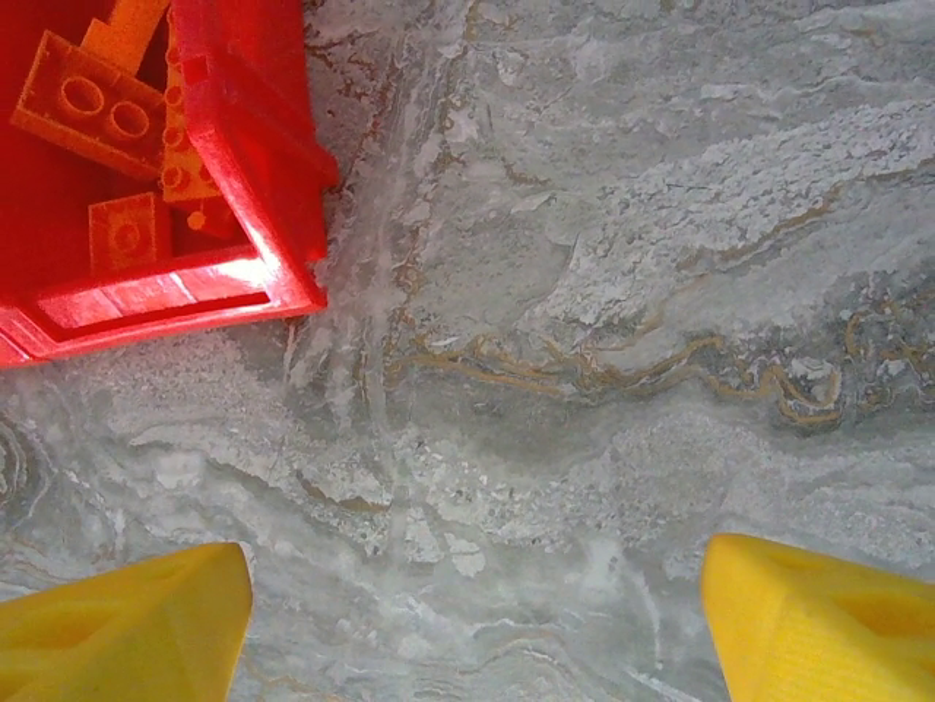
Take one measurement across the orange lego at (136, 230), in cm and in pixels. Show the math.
Real size ≈ 3.2 cm
Edge pixels: (92, 240), (170, 224)
Apparent size = √((170 - 92)² + (240 - 224)²) = 80 px
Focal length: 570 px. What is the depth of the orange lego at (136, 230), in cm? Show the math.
Depth = focal length · real size / apparent size = 570 · 3.2 / 80 = 22.8 cm
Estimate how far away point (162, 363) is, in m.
0.238
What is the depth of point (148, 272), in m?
0.185
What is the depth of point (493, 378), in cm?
20.2
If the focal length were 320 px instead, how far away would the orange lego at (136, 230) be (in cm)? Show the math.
Depth = focal length · real size / apparent size = 320 · 3.2 / 80 = 12.8 cm
